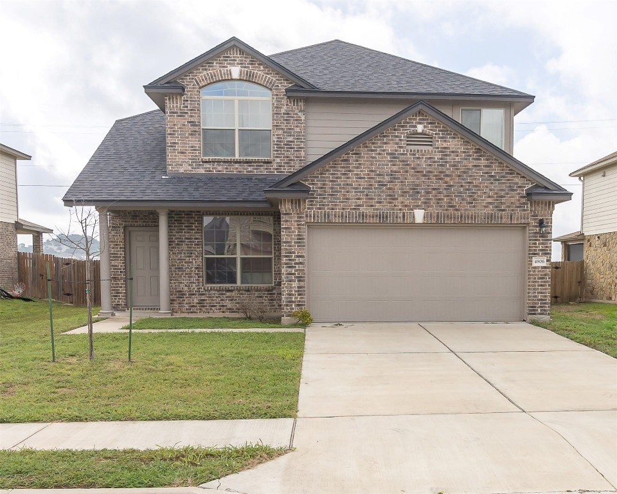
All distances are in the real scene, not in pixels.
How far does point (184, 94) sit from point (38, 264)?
34.1 feet

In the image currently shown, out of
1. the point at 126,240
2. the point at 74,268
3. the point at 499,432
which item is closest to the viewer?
the point at 499,432

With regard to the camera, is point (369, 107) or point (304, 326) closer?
point (304, 326)

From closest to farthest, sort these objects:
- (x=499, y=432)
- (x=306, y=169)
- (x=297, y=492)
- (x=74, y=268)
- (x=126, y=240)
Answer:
1. (x=297, y=492)
2. (x=499, y=432)
3. (x=306, y=169)
4. (x=126, y=240)
5. (x=74, y=268)

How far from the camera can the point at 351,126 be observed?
11953mm

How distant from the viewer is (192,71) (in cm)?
1130

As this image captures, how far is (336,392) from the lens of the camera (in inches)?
208

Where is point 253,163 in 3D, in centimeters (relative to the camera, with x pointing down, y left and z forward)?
(-237, 157, 1152)

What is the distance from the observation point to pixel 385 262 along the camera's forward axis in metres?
10.0

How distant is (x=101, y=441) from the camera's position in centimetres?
393

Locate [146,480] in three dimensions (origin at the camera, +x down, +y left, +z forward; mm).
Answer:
(1864, 1299, 3236)

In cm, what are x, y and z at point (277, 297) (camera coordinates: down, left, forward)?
(142, 88, 1136)

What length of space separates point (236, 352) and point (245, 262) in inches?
175

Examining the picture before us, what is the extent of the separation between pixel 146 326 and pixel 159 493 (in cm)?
688

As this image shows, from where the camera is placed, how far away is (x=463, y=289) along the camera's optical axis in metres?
10.1

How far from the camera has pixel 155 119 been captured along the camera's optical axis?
561 inches

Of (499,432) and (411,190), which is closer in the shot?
(499,432)

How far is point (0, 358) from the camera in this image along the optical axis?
6.91 m

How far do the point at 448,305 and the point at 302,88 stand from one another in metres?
7.12

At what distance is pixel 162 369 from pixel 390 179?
6504 mm

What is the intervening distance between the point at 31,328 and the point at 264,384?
7.54 metres

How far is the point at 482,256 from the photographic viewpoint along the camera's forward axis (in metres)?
10.0

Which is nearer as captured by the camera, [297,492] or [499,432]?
[297,492]
